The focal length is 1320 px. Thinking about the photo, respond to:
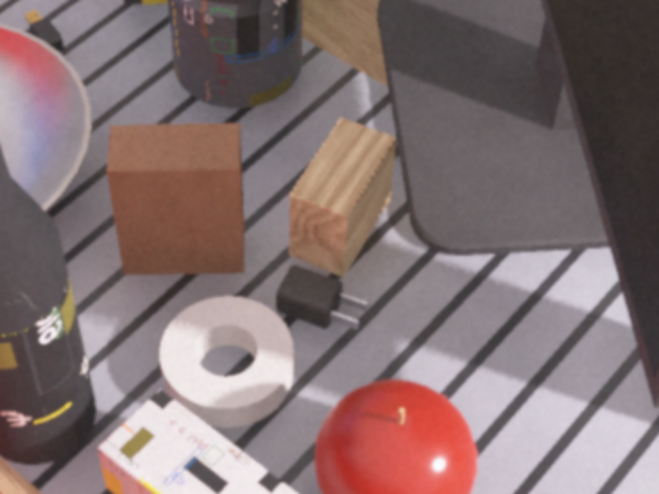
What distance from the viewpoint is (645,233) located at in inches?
23.30

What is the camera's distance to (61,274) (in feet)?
1.86

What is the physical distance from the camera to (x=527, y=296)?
72.3 centimetres

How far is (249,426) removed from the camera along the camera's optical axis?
2.192 feet

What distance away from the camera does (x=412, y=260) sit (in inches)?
28.97

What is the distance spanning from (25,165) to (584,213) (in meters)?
0.32

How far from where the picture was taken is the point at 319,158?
0.71 metres

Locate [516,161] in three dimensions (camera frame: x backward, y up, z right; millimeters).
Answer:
(-769, 49, 107)

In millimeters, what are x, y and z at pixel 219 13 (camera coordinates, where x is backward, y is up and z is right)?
(-737, 131, -62)

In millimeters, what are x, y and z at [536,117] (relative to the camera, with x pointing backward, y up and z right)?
(-791, 77, 122)

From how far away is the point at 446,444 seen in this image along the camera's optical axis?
593 mm

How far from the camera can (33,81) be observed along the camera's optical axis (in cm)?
78.2

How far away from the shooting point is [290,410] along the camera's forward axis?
675 mm
